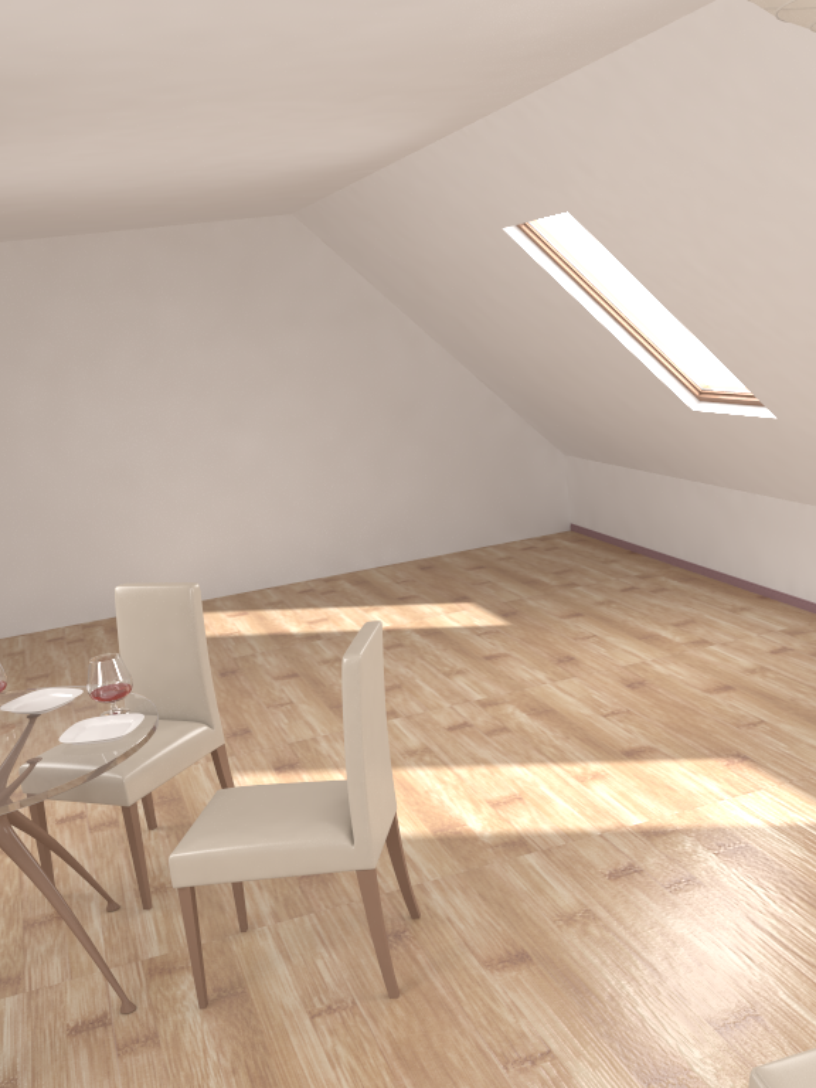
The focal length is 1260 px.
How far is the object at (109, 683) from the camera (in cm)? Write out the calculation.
Opposite edges: (112, 653), (112, 714)
Physical size ≈ 18.9 cm
Apparent size = 714 − 653 = 61 px
Depth = focal length × physical size ÷ apparent size = 1260 × 18.9 ÷ 61 = 390.4 cm
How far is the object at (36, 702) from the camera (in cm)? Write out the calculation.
Opposite edges: (1, 711), (81, 689)
Physical size ≈ 27.1 cm
Apparent size = √((81 − 1)² + (711 − 689)²) = 83 px
Depth = focal length × physical size ÷ apparent size = 1260 × 27.1 ÷ 83 = 411.4 cm
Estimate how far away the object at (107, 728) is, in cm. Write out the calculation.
Opposite edges: (62, 733), (142, 721)
Physical size ≈ 24.2 cm
Apparent size = √((142 − 62)² + (733 − 721)²) = 81 px
Depth = focal length × physical size ÷ apparent size = 1260 × 24.2 ÷ 81 = 376.4 cm
